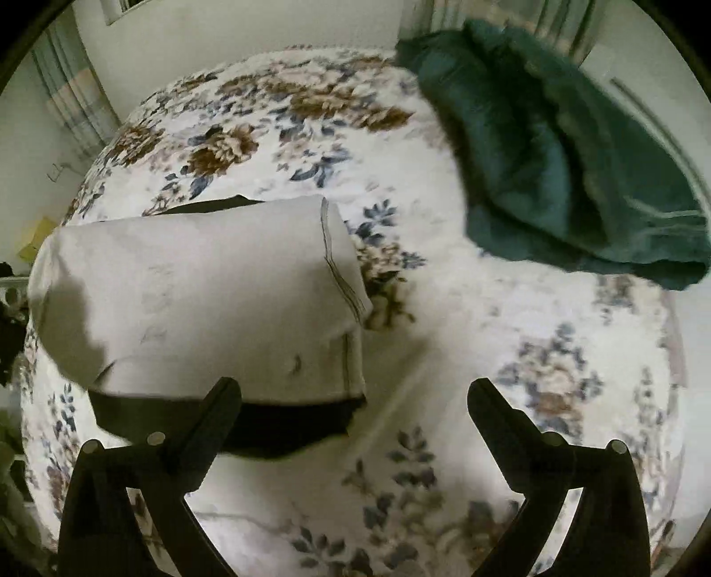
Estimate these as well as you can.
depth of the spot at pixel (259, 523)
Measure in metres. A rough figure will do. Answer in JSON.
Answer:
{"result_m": 0.18}
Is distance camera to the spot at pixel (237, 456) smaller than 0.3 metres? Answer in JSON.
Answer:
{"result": true}
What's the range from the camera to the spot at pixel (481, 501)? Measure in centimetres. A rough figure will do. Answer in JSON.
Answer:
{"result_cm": 19}
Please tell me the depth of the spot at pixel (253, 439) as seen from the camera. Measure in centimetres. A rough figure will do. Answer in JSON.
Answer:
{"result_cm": 21}
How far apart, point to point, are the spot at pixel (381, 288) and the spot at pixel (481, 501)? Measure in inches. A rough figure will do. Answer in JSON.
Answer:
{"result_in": 10}
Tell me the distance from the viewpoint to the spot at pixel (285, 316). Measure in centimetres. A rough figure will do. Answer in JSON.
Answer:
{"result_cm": 24}
